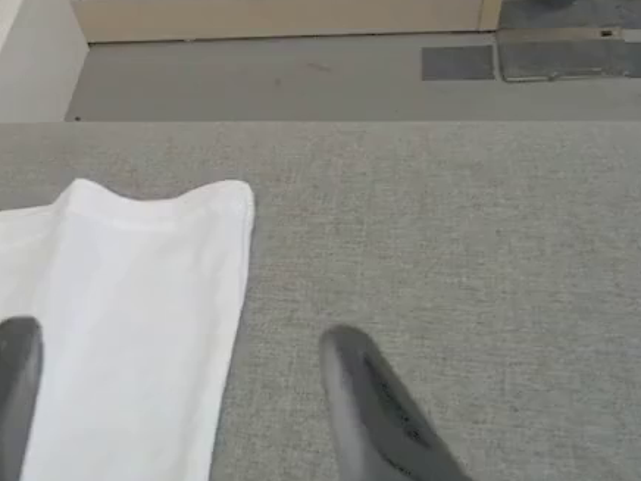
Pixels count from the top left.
> Depth reading at the spot at (428, 127) in millimetres?
approx. 313 mm
> Give the 3D distance separating the spot at (87, 108) and the spot at (428, 127). In millimetres, please.
approx. 611 mm
> How far away from the viewer does the spot at (457, 246) sit in millimetres?
approx. 264 mm
